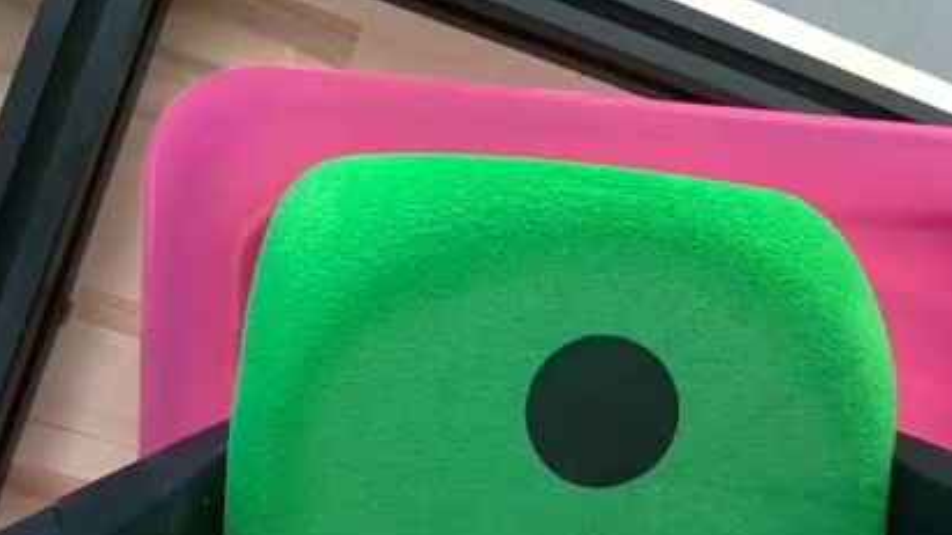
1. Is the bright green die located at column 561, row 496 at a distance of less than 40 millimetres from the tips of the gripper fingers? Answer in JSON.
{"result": true}
